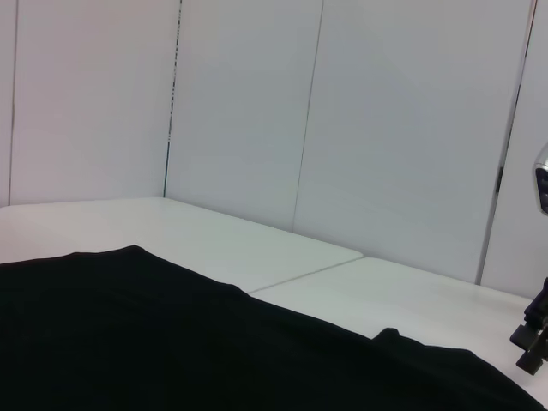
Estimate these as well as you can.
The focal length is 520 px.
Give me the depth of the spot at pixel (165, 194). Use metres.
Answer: approx. 1.296 m
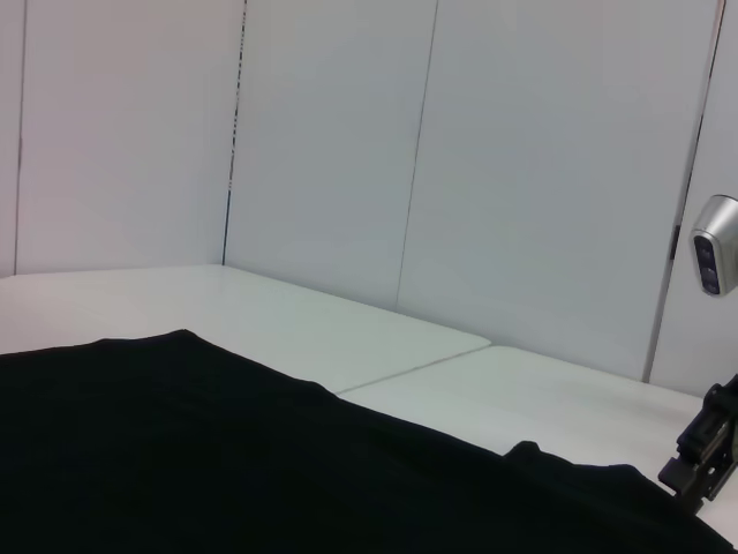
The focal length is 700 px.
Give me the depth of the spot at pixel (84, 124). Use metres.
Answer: approx. 1.041 m
